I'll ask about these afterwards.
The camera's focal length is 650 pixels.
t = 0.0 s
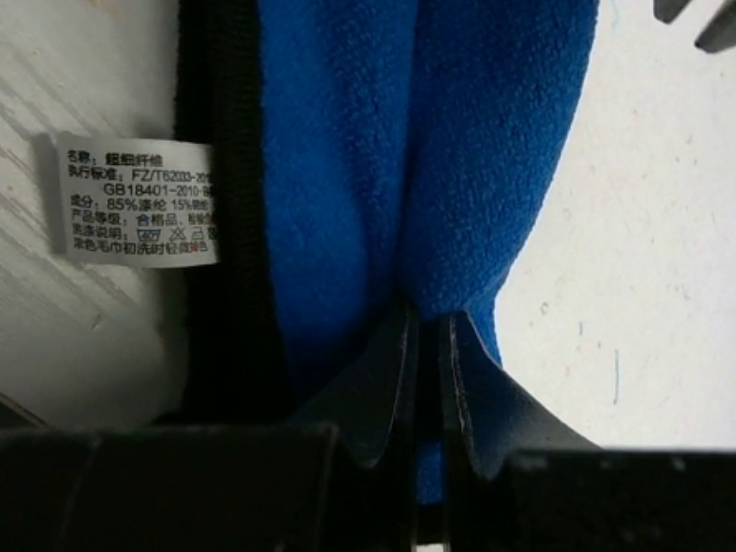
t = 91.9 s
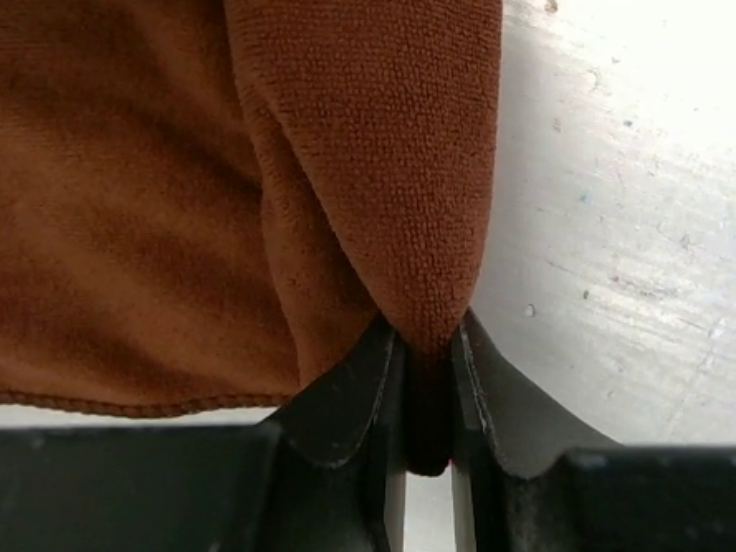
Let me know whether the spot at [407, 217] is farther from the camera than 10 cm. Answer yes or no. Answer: yes
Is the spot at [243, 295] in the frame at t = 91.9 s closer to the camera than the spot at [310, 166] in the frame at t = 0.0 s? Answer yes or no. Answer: no
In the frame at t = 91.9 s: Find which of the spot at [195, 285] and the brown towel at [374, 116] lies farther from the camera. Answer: the spot at [195, 285]
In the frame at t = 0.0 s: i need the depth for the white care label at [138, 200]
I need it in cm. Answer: 11.4 cm
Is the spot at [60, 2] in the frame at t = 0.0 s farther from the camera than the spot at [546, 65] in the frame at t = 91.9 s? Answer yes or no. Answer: no
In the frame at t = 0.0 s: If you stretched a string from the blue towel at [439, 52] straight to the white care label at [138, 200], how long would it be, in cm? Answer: 6.5 cm
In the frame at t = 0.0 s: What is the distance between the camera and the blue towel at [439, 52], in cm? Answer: 13.1 cm
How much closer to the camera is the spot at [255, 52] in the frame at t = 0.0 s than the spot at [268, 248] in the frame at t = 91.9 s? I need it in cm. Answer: 3.2 cm
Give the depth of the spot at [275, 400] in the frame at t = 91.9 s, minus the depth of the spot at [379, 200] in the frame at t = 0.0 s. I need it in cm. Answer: 4.7 cm
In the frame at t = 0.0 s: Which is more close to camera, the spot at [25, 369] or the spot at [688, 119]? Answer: the spot at [25, 369]
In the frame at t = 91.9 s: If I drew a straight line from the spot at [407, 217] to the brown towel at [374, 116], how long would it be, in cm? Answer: 2.1 cm
